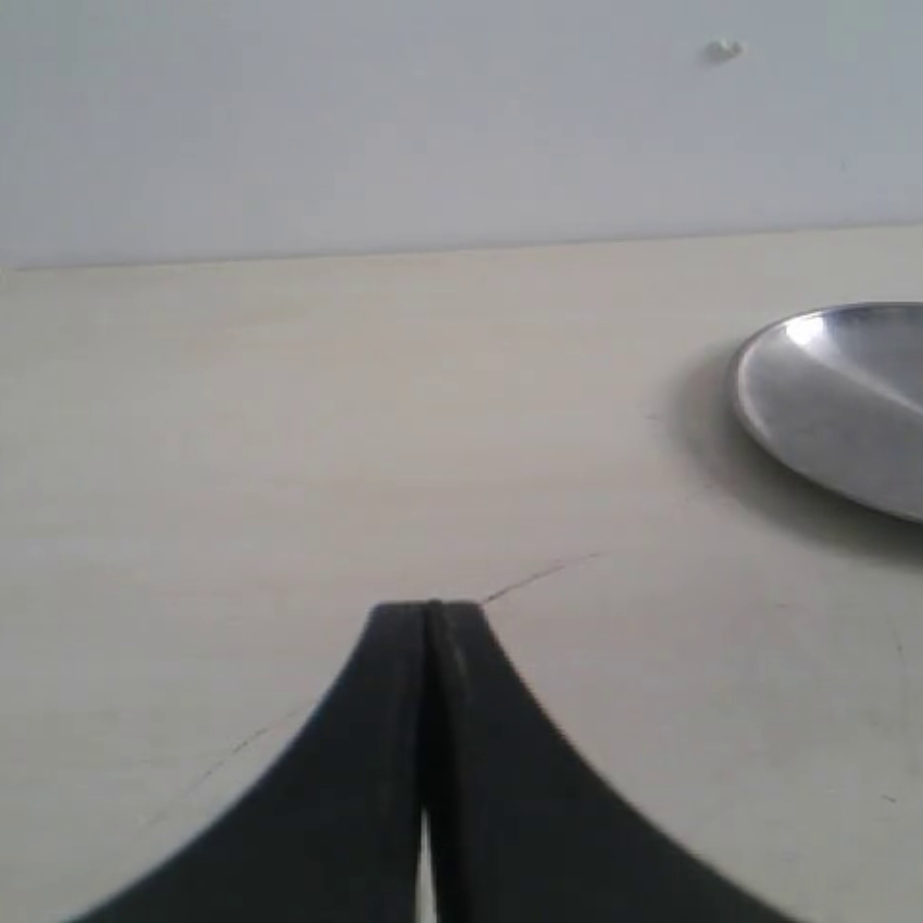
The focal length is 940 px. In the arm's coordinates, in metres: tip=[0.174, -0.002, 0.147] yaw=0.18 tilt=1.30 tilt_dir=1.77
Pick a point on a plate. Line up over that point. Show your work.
Plate: pixel (897, 414)
Spot straight below the gripper: below the image
Gap right in the image ≈ 0.219 m
Gap up in the image ≈ 0.303 m
Image right, in the arm's axes = (cos(yaw), sin(yaw)) = (cos(0.18), sin(0.18)) = (0.984, 0.179)
Image up, in the arm's axes = (-sin(yaw), cos(yaw)) = (-0.179, 0.984)
Move = gap right × image right + gap up × image up = 0.219 × (0.984, 0.179) + 0.303 × (-0.179, 0.984) = (0.161, 0.337) m
Goal = tip + move = (0.174, -0.002) + (0.161, 0.337) = (0.335, 0.335) m
Length of the move = √(0.161² + 0.337²) = 0.373 m
Lined up before the move (within 0.02 m)? 0.373 ≥ 0.02, so no
